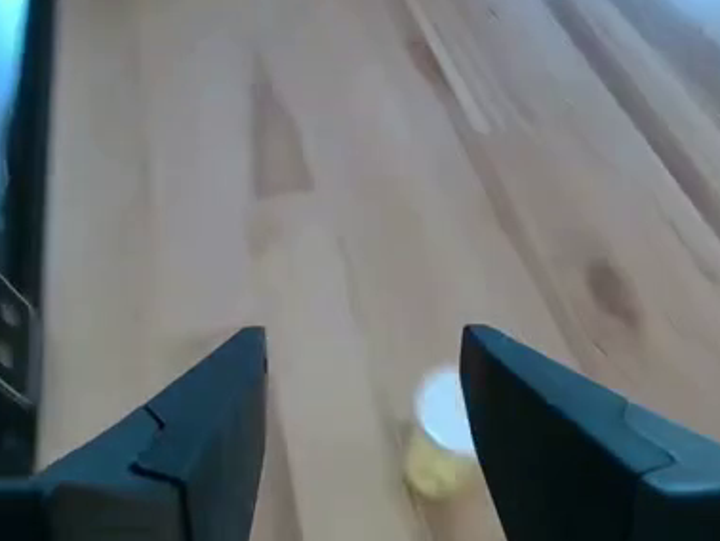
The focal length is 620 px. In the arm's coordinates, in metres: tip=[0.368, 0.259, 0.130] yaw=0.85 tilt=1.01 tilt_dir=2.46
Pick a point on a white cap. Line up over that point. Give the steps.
White cap: at (440, 412)
Where the gripper would land: (368, 529)
Error right in the image ≈ 0.021 m
Error up in the image ≈ 0.018 m
Image right, in the arm's axes = (cos(yaw), sin(yaw)) = (cos(0.85), sin(0.85)) = (0.660, 0.751)
Image up, in the arm's axes = (-sin(yaw), cos(yaw)) = (-0.751, 0.660)
Move = error right * image right + error up * image up = 0.021 * (0.660, 0.751) + 0.018 * (-0.751, 0.660) = (0.000, 0.028) m
Goal = tip + move = (0.368, 0.259) + (0.000, 0.028) = (0.368, 0.287) m
Length of the move = sqrt(0.000^2 + 0.028^2) = 0.028 m
Lined up before the move (within 0.02 m)? 0.028 >= 0.02, so no
